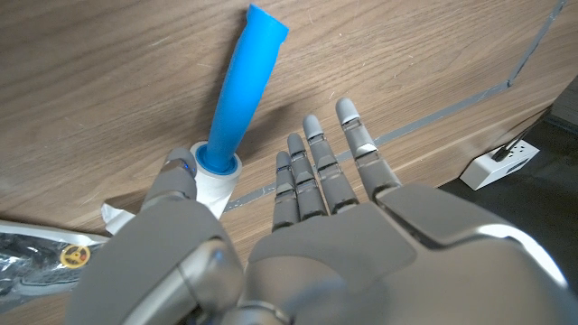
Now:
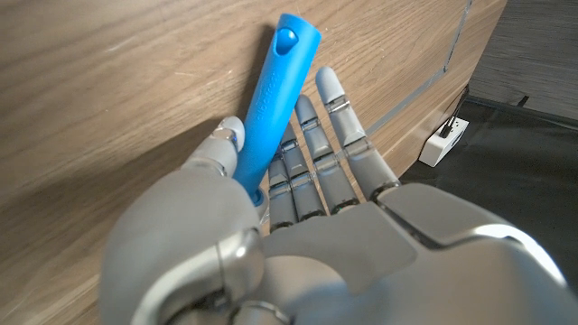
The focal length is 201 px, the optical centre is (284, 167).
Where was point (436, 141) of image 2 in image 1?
[485, 162]
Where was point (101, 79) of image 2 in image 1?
[146, 64]
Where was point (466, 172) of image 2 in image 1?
[514, 206]
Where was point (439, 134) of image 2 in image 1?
[492, 155]
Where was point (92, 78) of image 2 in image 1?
[141, 63]
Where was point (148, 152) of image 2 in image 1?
[174, 118]
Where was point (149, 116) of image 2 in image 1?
[176, 93]
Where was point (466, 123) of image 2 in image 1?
[535, 150]
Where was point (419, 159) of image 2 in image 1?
[460, 177]
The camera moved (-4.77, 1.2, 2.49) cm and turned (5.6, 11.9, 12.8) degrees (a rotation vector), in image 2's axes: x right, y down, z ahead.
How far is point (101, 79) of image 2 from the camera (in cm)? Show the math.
Match in image 1: (146, 64)
Lens distortion: small, but non-square pixels can throw off triangulation
Depth by eye: about 10.1 cm
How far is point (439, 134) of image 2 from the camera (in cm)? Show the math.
Match in image 1: (492, 155)
Lens distortion: small
Corrected for the turn = (492, 155) rotated by (-5.6, -11.9, -12.8) degrees = (415, 141)
Disparity in x = 415 - 439 = -24 px
Pixels from centre = 415 - 284 = 131 px
Depth = (focal length * move right - pixels from centre * move ahead) / disparity = (201 * (-4.77) - 131 * 2.49) / (-24) = (-958.77 - 326.19) / (-24) = -1284.96 / (-24) = 53.5 cm
